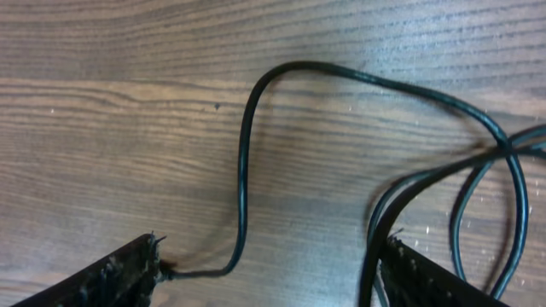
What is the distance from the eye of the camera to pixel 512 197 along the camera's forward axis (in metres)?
0.153

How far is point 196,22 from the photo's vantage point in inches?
6.78

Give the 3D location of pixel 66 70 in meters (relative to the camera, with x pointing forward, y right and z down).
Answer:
(0.198, -0.150, -0.061)

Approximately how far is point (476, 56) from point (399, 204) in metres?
0.090

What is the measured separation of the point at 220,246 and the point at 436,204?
0.471 feet

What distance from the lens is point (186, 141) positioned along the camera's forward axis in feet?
0.618

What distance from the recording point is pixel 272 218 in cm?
18.6

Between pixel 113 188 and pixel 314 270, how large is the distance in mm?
160

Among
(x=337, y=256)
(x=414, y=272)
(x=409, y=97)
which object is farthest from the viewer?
(x=337, y=256)

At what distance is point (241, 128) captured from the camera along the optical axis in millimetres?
178

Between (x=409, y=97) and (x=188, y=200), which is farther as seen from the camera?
(x=188, y=200)

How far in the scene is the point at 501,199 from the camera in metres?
0.154

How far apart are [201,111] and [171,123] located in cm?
2.5

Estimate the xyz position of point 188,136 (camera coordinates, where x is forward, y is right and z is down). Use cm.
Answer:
(18.7, -5.7, -1.2)

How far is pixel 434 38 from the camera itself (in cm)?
14.7

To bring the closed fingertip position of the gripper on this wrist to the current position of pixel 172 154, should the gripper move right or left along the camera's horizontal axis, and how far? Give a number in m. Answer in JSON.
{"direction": "left", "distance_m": 0.069}

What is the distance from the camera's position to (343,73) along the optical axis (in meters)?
0.159

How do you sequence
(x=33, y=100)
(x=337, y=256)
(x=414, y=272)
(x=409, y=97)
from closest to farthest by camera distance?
(x=414, y=272) → (x=409, y=97) → (x=337, y=256) → (x=33, y=100)

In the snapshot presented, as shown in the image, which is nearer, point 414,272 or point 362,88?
point 414,272

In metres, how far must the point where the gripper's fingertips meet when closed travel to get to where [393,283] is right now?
0.040

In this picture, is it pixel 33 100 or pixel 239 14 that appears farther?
pixel 33 100

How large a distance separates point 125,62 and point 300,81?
120 millimetres

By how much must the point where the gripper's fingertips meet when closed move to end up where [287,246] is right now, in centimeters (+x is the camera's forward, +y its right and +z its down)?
(9.2, 1.0, 2.9)

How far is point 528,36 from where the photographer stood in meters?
0.138

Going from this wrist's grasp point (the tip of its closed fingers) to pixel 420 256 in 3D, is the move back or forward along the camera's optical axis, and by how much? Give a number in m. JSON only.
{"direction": "back", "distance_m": 0.017}

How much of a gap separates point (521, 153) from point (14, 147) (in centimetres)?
35.0

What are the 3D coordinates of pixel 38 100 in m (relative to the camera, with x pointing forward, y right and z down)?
(0.208, -0.178, -0.041)
